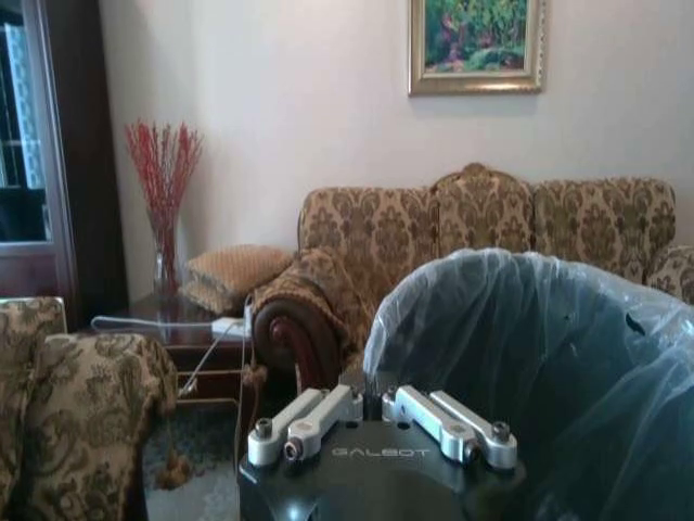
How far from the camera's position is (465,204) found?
1.911 m

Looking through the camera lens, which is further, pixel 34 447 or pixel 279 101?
pixel 279 101

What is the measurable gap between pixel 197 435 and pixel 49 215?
1.134 metres

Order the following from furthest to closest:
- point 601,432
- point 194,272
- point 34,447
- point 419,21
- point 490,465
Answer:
point 419,21 → point 194,272 → point 34,447 → point 601,432 → point 490,465

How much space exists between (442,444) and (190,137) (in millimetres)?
2342

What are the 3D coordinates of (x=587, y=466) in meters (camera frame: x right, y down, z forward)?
(0.176, 0.114, 0.258)

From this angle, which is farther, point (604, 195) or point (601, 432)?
point (604, 195)

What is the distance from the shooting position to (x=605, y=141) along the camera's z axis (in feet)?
7.023

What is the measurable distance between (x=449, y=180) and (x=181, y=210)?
1.633m

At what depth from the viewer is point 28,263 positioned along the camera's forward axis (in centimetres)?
182.2

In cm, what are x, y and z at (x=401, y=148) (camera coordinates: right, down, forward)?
(31.6, -52.3, 215.3)

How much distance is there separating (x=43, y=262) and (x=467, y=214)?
224.0 cm

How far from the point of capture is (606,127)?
6.999ft

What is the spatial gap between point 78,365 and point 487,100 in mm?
2174

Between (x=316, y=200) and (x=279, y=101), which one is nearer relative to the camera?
(x=316, y=200)

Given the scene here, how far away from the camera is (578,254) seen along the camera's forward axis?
1.718 metres

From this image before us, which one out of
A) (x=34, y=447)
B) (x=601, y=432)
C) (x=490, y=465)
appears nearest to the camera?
(x=490, y=465)

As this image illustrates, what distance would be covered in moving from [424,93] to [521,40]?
0.611 meters

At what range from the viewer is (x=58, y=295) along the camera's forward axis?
5.895ft

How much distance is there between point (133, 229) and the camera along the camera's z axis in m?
2.214

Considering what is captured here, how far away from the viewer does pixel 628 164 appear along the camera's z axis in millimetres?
2149

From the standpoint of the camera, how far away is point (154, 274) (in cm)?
203.1

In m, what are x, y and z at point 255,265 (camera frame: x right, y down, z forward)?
(-0.477, 0.012, 1.775)
